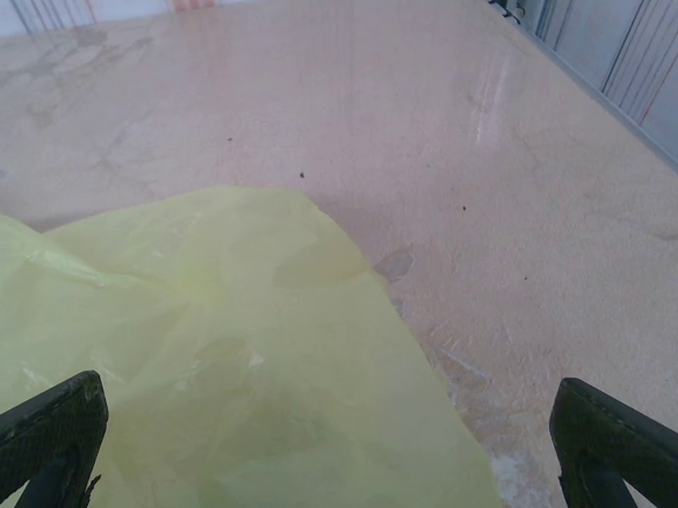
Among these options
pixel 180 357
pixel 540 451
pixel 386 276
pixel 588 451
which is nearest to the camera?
pixel 588 451

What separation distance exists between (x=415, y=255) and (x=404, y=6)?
269mm

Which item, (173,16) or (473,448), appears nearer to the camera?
(473,448)

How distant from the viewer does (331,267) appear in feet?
0.677

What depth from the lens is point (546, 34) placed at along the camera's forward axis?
0.405 meters

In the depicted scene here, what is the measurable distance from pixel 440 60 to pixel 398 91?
50mm

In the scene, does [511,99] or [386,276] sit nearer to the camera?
[386,276]

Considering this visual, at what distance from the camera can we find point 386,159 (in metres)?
0.254

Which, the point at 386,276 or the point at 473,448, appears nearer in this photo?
the point at 473,448

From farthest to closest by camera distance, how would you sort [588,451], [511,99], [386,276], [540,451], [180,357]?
1. [511,99]
2. [386,276]
3. [180,357]
4. [540,451]
5. [588,451]

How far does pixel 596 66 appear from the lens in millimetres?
356

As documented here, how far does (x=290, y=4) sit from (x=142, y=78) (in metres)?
0.153

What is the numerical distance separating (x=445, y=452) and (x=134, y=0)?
415 millimetres

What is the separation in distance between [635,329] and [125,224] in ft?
0.766

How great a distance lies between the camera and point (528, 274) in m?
0.202

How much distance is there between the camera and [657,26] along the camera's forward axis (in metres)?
0.302

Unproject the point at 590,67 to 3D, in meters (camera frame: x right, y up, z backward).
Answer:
(0.199, 0.147, -0.362)

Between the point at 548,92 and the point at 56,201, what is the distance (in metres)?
0.300

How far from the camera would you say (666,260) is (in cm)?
20.5

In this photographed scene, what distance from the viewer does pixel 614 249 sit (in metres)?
0.209

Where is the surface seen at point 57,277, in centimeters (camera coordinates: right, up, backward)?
(-12.8, -1.1, -20.2)

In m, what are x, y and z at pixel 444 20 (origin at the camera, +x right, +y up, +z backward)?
(0.083, 0.186, -0.361)

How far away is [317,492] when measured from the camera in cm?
15.2
